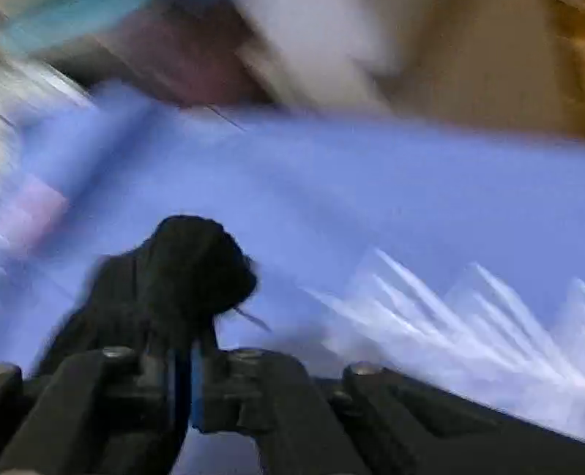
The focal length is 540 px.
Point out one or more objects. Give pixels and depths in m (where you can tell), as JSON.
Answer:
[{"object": "pants", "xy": [184, 269]}, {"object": "blue sheet", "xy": [373, 197], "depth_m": 0.350}]

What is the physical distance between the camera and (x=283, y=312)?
32.4 centimetres

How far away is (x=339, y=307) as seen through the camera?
1.005ft

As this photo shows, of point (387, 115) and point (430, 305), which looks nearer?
point (430, 305)

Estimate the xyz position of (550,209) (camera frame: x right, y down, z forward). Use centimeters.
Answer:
(14.6, -1.3, 28.5)

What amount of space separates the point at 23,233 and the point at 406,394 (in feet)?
1.565

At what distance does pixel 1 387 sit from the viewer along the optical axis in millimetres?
75

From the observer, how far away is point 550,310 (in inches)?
9.91

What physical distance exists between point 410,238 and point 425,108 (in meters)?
0.141

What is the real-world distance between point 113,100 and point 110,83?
18mm

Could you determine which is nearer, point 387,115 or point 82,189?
point 387,115

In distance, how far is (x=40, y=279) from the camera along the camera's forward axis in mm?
481

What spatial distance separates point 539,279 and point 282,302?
150mm

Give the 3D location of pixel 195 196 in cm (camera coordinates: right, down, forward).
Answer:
(-7.7, -3.3, 43.6)

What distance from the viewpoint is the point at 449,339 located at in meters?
0.266

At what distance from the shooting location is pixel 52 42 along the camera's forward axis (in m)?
0.470

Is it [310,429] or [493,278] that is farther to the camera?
[493,278]

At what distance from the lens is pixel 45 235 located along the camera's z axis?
0.486 meters
